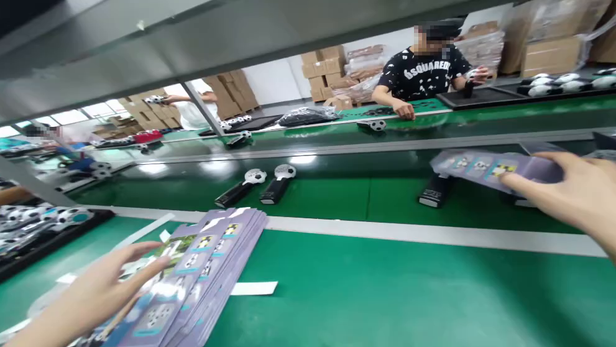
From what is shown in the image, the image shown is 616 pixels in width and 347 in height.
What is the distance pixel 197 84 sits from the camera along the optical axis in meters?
1.657

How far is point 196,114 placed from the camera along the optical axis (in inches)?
72.65

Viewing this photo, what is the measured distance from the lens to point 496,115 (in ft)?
2.947

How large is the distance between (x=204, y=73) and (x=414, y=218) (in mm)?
1387

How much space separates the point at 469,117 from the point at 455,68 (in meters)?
0.426

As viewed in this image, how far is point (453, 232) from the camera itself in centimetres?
29.8

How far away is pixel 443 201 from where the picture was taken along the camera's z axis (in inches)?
15.04

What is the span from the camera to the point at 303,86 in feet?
18.647

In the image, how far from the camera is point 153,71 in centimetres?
122.0

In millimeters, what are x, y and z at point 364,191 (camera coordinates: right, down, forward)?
(139, 56, 470)

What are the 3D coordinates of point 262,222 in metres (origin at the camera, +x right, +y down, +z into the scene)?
(-0.094, 0.137, 0.440)

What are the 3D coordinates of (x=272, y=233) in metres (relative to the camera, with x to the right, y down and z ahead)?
(-0.070, 0.161, 0.421)

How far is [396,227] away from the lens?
0.339 m

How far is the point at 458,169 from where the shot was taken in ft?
1.062

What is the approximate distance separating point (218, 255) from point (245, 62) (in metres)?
1.199

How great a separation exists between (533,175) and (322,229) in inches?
12.83

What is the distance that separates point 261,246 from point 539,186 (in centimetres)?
42.8
